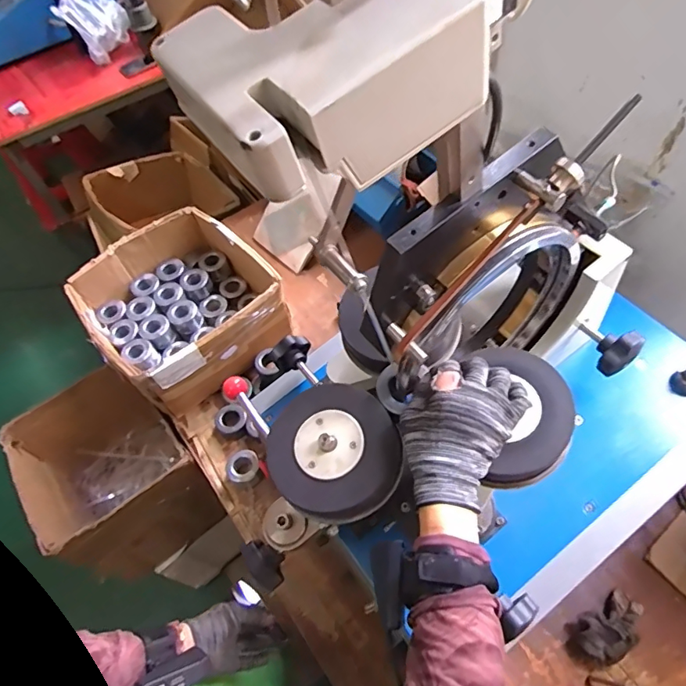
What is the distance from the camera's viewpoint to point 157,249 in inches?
42.74

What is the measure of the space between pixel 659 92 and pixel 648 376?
1.376 ft

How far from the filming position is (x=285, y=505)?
57.7 centimetres

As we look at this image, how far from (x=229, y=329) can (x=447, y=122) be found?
0.712 metres

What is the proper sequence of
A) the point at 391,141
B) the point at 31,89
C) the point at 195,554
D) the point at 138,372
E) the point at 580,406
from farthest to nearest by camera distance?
the point at 31,89
the point at 195,554
the point at 138,372
the point at 580,406
the point at 391,141

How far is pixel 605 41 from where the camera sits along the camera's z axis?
0.735m

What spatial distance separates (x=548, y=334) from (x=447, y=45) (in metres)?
0.479

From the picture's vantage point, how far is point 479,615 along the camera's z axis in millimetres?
354

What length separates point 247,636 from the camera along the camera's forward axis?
25.87 inches

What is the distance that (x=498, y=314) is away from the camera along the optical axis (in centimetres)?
63.9

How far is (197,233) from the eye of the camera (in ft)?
3.635

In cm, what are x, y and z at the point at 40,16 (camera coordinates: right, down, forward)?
(-101.7, -109.8, 174.8)

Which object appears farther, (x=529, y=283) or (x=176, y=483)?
(x=176, y=483)

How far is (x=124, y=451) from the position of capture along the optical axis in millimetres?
1233

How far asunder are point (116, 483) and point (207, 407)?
354mm

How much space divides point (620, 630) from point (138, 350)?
0.951 metres

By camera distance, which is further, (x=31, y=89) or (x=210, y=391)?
(x=31, y=89)

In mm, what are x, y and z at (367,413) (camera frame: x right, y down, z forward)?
(25, 73, 503)

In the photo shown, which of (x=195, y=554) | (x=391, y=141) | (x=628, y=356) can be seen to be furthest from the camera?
(x=195, y=554)

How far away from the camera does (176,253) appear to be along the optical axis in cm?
111.2

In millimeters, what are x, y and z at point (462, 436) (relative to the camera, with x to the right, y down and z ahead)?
(104, 82, 422)

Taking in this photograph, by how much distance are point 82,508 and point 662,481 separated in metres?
1.104

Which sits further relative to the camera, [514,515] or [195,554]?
[195,554]
